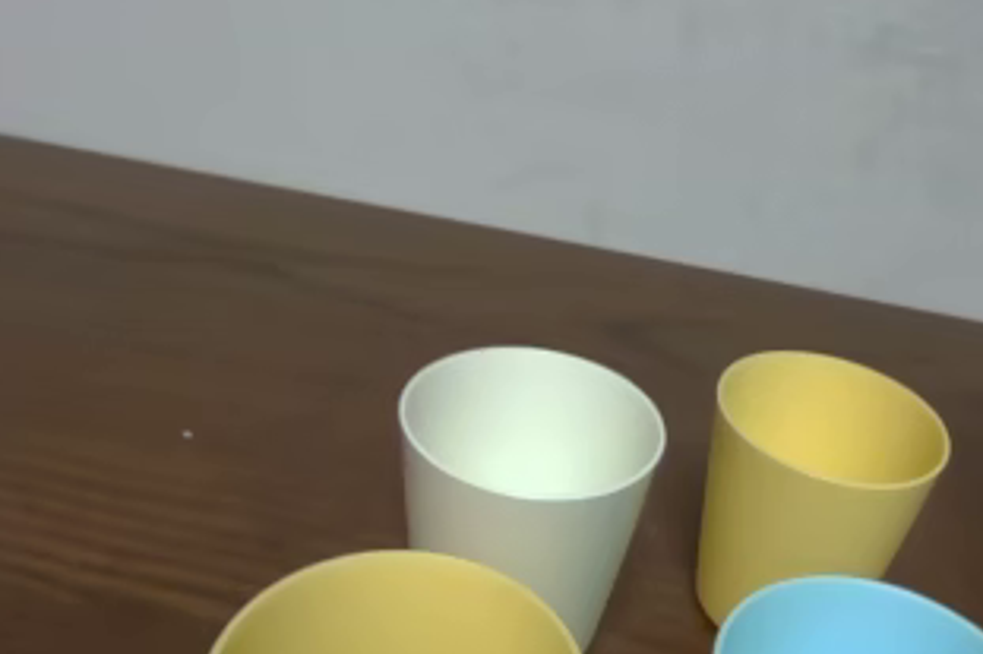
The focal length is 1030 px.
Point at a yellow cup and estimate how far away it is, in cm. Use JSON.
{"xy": [832, 440], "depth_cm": 35.8}
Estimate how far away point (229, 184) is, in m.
0.60
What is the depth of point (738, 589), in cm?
33.7
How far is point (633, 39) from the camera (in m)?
0.53
